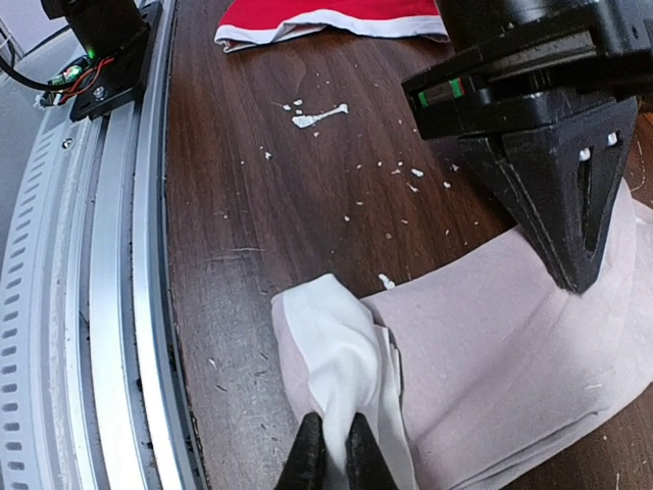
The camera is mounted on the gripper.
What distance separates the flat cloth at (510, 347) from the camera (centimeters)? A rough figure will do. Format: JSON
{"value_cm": 11}

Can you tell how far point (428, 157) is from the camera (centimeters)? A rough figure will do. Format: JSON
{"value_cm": 17}

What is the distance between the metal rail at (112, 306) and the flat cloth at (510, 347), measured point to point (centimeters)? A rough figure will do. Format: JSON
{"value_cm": 18}

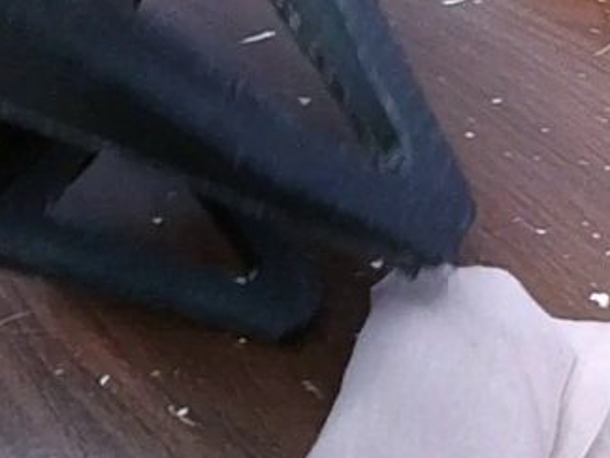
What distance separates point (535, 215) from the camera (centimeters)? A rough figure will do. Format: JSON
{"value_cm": 16}

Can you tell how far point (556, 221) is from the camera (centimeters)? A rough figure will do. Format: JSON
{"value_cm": 16}

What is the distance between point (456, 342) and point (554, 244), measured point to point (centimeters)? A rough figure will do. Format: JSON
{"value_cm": 7}

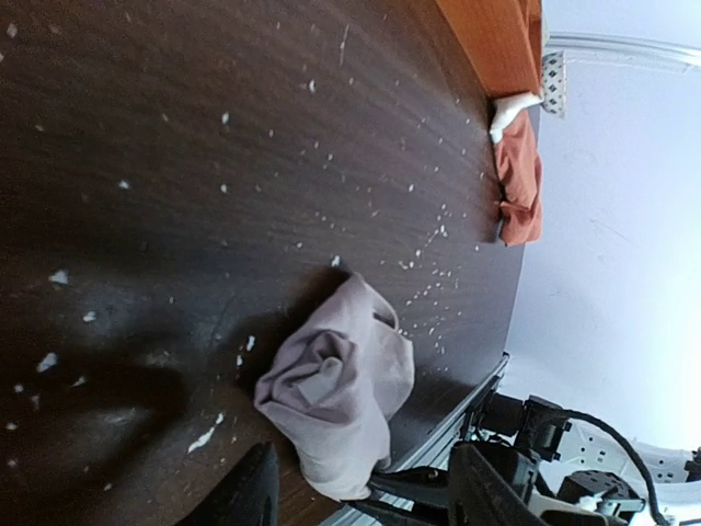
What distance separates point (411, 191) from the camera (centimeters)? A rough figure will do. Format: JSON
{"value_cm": 20}

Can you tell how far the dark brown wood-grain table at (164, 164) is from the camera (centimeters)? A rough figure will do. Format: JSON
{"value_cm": 8}

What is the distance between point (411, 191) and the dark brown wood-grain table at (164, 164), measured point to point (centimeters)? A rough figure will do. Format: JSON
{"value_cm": 14}

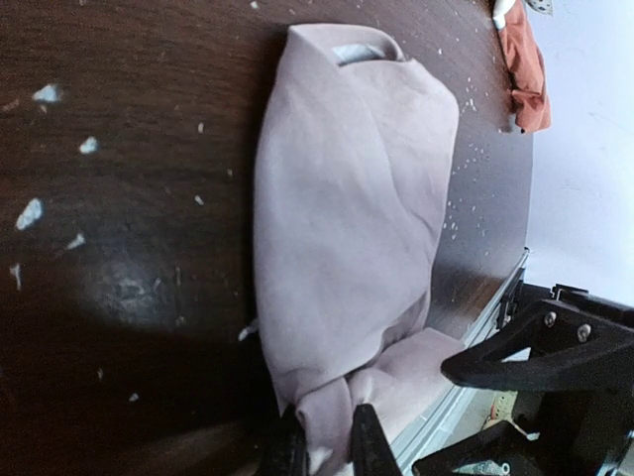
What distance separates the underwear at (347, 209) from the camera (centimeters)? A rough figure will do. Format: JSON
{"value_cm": 9}

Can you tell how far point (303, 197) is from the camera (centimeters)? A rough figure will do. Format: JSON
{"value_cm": 8}

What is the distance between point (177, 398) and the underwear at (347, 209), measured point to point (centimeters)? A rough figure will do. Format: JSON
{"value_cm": 6}

